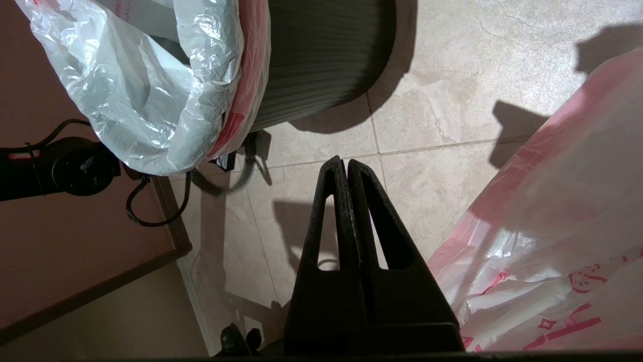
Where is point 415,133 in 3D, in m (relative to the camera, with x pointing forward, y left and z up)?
(0.402, -0.114, 0.057)

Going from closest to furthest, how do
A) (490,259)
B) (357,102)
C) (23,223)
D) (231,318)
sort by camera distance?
(490,259) → (357,102) → (23,223) → (231,318)

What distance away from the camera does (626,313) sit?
0.545ft

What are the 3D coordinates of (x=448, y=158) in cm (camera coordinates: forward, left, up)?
(38.5, -14.9, 2.5)

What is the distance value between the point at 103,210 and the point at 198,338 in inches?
19.05

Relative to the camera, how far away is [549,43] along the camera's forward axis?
299 millimetres

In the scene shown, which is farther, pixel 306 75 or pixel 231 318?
pixel 231 318

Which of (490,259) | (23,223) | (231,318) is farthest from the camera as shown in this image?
(231,318)

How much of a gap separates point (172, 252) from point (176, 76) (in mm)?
665

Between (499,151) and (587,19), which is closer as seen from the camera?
(587,19)

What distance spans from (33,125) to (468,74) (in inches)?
30.95

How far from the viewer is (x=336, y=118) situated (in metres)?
0.467

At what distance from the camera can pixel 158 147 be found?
11.33 inches

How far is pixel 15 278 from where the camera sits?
1.979 feet

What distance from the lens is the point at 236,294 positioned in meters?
0.794

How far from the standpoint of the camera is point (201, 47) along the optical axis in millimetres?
176

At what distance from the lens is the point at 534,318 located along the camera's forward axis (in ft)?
0.634

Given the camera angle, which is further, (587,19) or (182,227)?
(182,227)

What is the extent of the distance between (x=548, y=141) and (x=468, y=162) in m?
0.142

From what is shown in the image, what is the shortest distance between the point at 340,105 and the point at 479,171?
0.202 meters

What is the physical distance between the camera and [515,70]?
1.054 ft

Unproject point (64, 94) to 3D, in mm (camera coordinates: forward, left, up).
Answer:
(675, 552, 179)

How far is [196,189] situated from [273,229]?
9.86 inches
